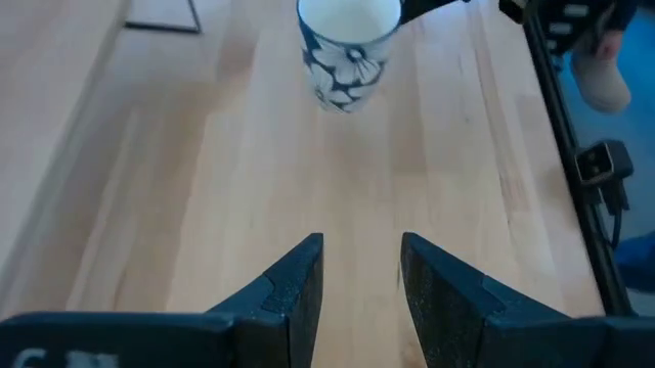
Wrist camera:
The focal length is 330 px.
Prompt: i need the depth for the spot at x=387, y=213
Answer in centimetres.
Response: Roughly 39.2 centimetres.

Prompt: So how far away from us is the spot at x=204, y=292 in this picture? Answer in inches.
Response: I'd estimate 13.3 inches.

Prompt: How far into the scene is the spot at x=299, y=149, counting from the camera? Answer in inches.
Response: Somewhere near 16.4 inches.

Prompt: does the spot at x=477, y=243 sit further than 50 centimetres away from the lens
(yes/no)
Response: no

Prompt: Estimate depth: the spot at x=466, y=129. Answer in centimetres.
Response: The spot at x=466, y=129 sits about 45.2 centimetres away.

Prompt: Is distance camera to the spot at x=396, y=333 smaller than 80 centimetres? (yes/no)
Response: yes

